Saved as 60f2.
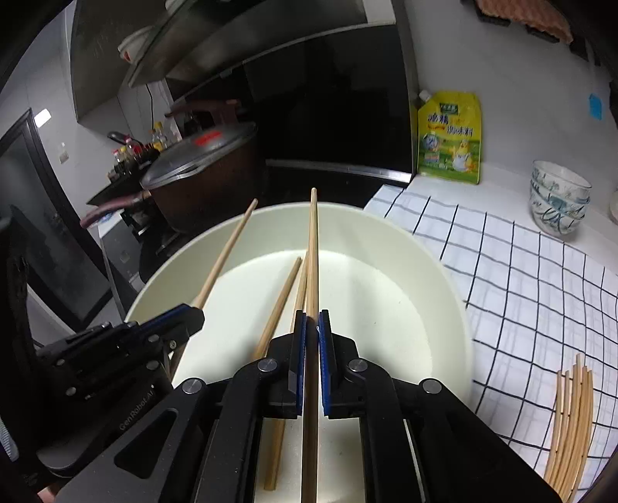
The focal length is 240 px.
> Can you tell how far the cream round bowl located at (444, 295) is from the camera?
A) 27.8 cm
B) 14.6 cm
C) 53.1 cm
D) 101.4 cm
B
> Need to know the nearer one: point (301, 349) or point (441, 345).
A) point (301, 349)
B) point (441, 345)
A
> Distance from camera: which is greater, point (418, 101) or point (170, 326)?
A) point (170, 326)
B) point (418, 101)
B
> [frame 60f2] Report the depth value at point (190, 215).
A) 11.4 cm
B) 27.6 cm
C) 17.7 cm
B
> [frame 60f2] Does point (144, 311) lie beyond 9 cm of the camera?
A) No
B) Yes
B
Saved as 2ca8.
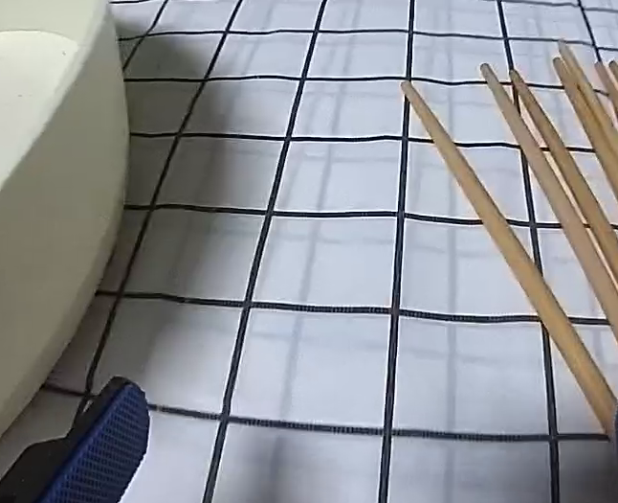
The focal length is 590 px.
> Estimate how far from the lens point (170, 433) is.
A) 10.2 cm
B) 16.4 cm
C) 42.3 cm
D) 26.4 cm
B
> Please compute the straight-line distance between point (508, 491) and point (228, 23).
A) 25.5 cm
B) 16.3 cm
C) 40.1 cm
A
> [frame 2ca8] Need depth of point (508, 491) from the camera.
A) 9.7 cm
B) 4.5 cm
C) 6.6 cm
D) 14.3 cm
D
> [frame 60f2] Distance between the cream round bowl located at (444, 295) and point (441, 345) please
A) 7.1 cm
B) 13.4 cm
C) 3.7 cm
C
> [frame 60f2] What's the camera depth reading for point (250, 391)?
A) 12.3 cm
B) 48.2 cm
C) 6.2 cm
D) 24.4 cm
C
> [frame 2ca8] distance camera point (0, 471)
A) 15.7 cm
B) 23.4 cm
A
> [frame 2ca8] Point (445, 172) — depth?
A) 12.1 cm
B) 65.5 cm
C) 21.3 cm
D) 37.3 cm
C
